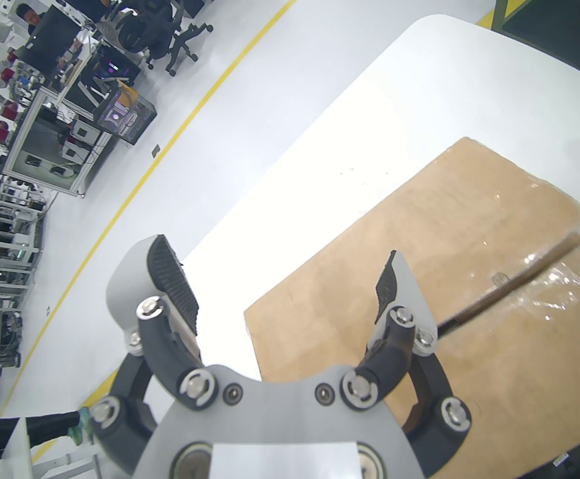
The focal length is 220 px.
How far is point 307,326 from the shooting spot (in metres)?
0.230

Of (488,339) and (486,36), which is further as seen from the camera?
(486,36)

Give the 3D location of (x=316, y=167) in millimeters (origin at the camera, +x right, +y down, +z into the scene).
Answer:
(73, -158, 459)

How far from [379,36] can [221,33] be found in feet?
5.588

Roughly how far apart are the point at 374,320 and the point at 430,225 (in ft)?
0.333

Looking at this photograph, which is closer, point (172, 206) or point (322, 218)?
point (322, 218)

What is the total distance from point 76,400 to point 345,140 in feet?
10.234

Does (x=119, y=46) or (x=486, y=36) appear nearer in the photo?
(x=486, y=36)

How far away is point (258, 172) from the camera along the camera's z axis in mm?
1395

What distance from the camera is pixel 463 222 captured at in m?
0.181

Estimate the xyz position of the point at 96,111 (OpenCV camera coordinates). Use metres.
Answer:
(-1.928, -1.352, 2.103)

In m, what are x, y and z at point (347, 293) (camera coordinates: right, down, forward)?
(0.065, 0.052, 0.217)

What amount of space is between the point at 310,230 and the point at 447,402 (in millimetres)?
382

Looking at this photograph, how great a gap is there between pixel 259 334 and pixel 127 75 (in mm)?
4210

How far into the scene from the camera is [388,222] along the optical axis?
0.214 meters

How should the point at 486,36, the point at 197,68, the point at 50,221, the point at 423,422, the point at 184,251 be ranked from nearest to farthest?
the point at 423,422 → the point at 486,36 → the point at 184,251 → the point at 197,68 → the point at 50,221

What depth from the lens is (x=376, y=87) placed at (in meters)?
0.428

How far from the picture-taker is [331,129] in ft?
1.510

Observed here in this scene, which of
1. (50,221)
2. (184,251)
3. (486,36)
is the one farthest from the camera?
(50,221)

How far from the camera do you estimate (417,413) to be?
0.069 meters

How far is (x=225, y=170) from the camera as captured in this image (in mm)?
1547

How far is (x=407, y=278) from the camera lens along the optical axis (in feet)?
0.322

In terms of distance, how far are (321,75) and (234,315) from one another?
1.515 metres
